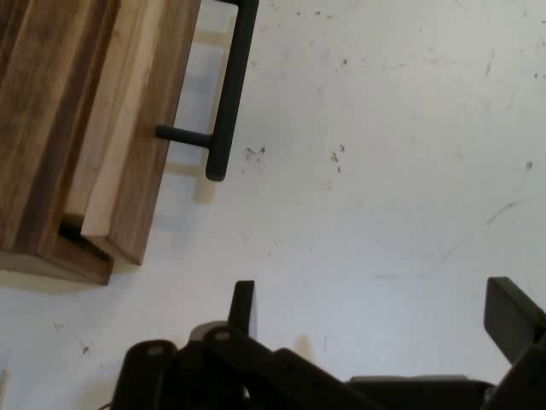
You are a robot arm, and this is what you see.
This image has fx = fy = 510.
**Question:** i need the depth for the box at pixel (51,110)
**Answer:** 12.0 inches

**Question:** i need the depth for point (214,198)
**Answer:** 17.3 inches

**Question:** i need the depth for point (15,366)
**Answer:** 15.6 inches

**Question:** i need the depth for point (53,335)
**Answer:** 15.9 inches

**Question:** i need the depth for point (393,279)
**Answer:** 16.8 inches

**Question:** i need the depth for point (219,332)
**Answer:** 5.1 inches

